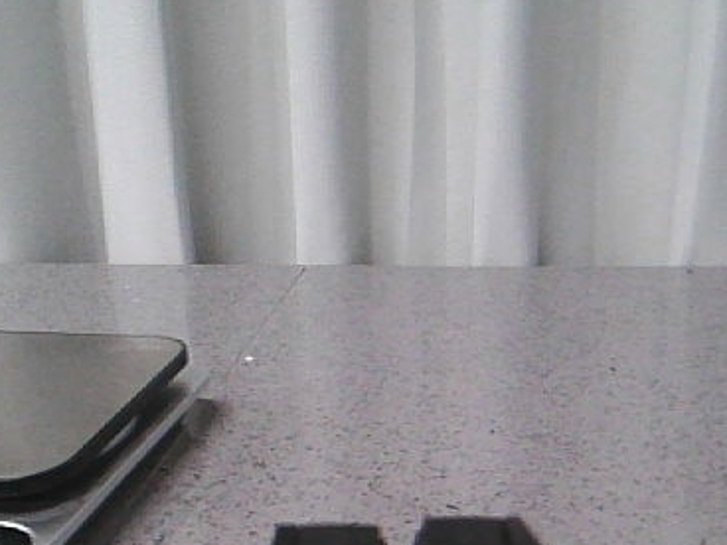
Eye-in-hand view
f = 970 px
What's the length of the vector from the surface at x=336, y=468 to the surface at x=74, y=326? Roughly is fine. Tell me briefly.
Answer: About 27 cm apart.
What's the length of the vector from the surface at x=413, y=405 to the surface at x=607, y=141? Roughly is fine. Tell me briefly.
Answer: About 32 cm apart.
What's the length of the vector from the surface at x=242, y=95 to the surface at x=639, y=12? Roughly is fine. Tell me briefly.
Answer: About 29 cm apart.
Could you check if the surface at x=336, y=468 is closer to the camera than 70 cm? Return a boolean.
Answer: true
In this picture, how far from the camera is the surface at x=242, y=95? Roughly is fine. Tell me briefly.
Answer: Depth: 74 cm.
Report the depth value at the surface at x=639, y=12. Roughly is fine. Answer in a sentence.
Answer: Its depth is about 68 cm.
